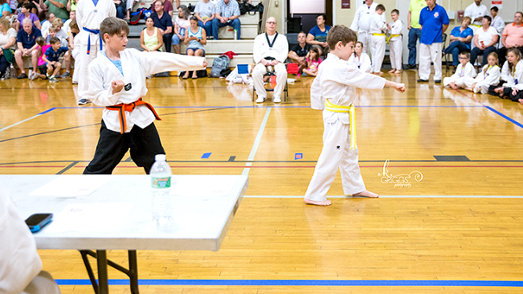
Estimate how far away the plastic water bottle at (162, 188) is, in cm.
239.3
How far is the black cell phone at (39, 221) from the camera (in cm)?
219.7
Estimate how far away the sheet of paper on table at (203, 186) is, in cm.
268.6
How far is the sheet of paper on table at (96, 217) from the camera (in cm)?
228.9
